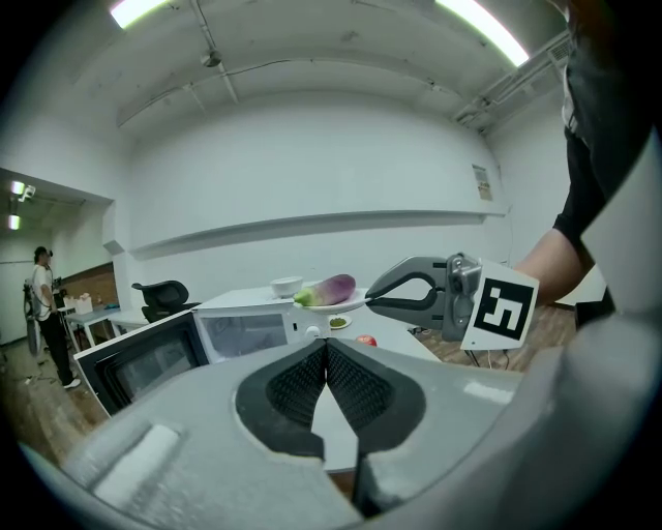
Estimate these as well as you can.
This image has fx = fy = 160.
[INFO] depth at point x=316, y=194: 138 cm.
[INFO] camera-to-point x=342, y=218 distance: 157 cm.
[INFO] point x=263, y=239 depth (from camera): 149 cm.
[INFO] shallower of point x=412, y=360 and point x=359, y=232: Point x=412, y=360.
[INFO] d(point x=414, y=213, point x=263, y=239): 170 cm.
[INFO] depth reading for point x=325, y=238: 156 cm.
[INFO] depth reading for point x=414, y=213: 166 cm.
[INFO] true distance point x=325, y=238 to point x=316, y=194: 44 cm.
